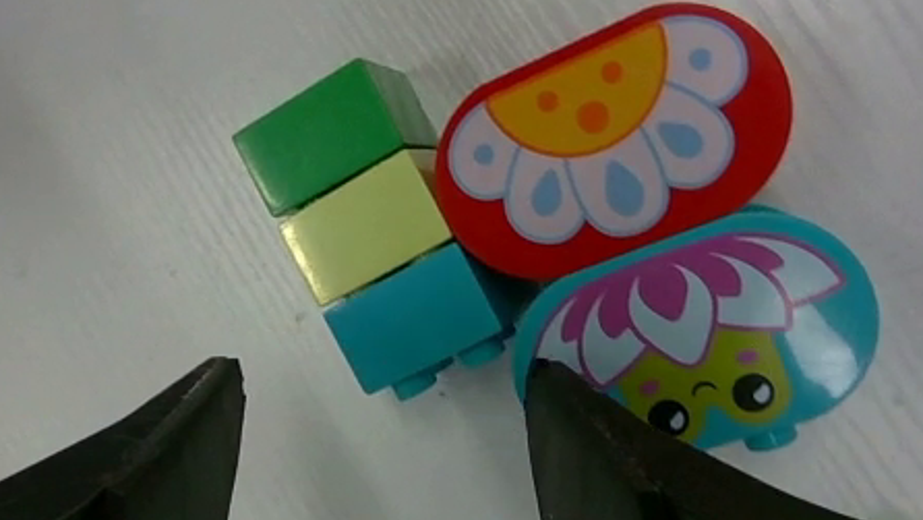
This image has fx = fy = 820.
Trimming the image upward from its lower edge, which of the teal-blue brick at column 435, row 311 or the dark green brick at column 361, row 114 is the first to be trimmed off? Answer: the teal-blue brick
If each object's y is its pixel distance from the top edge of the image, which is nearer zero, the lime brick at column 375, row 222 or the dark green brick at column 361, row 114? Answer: the dark green brick
